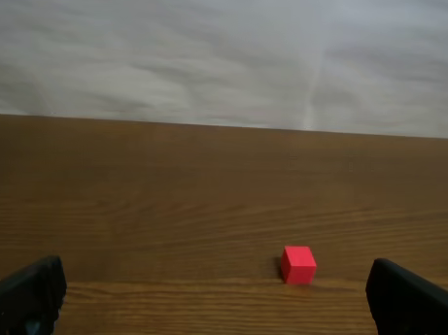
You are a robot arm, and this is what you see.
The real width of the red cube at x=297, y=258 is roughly 3.4 cm.
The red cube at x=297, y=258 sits 31.1 cm from the camera.
